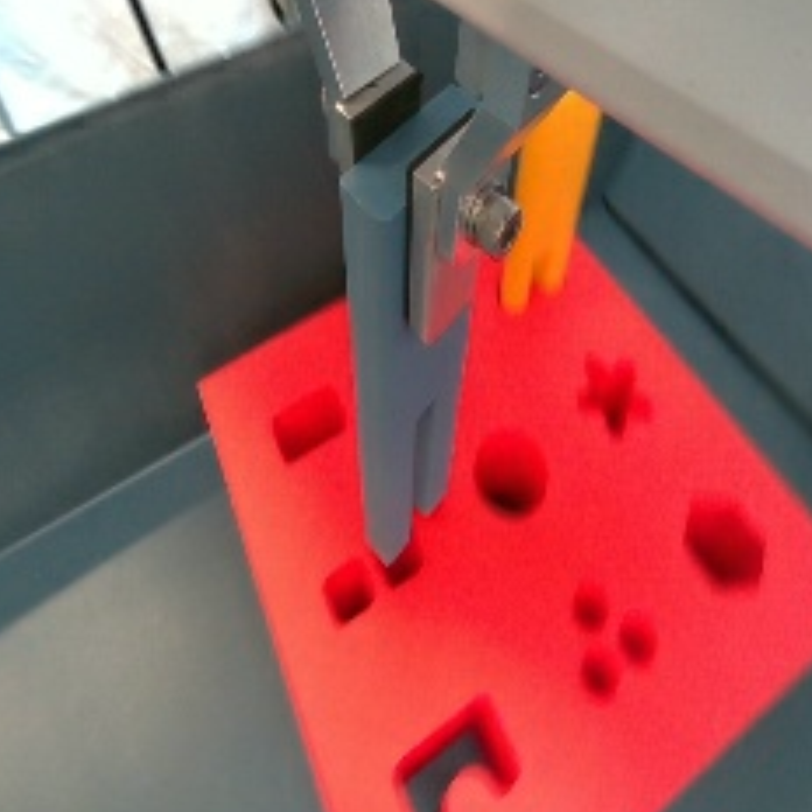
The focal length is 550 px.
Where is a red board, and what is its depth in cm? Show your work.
Pixel: (610, 582)
Endpoints: (275, 631), (773, 478)
Apparent span = √((773 − 275)² + (631 − 478)²) = 521 px
Physical span ≈ 23.5 cm
Distance = focal length × physical span ÷ apparent span = 550 × 23.5 ÷ 521 = 24.8 cm
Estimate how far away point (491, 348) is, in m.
0.296
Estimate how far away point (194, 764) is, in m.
0.254
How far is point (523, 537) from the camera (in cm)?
24.6
